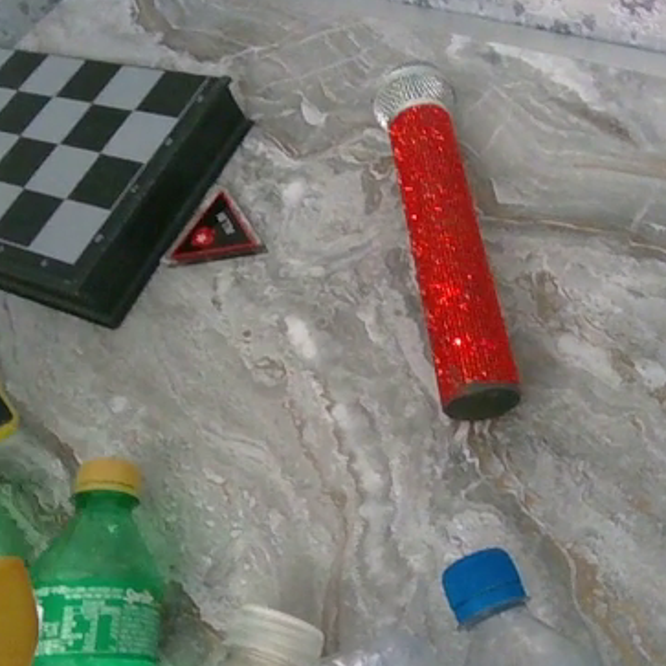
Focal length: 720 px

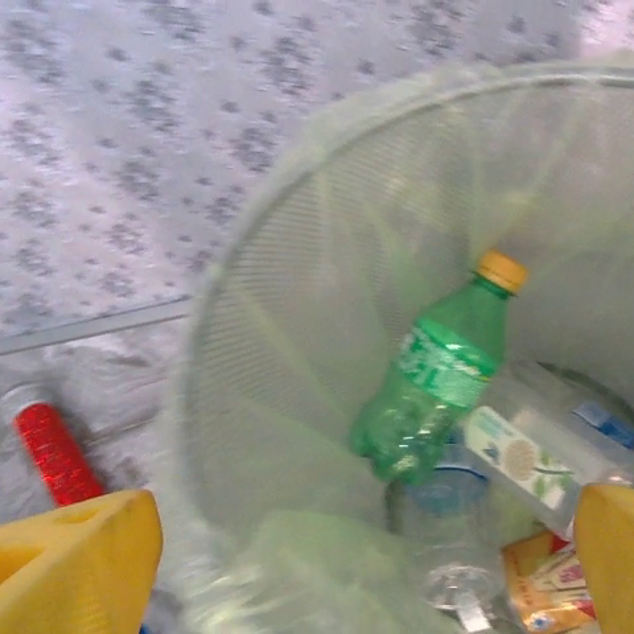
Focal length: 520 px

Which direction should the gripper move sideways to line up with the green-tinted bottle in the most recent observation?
right

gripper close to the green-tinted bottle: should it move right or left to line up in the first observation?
left

